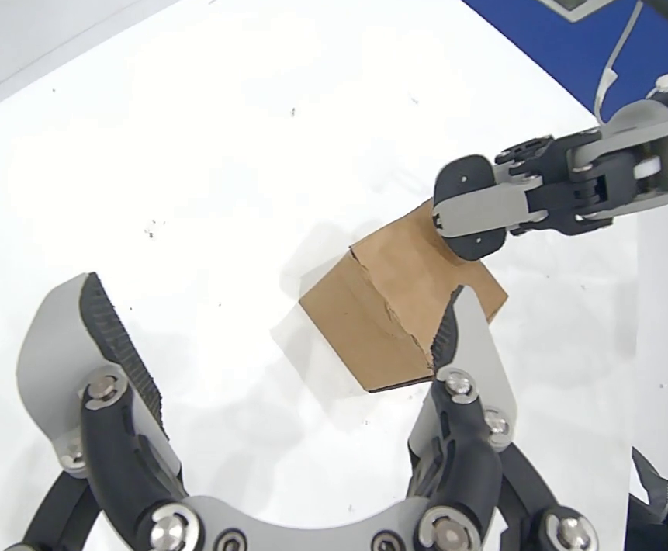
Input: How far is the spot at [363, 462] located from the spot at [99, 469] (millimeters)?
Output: 207 millimeters
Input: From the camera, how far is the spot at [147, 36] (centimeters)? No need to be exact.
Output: 30 centimeters
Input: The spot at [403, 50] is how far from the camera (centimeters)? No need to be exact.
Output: 46 centimeters
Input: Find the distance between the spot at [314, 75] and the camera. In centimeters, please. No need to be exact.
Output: 37 centimeters
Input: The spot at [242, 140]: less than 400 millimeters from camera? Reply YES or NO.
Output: YES
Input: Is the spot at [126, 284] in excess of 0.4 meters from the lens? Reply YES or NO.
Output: NO
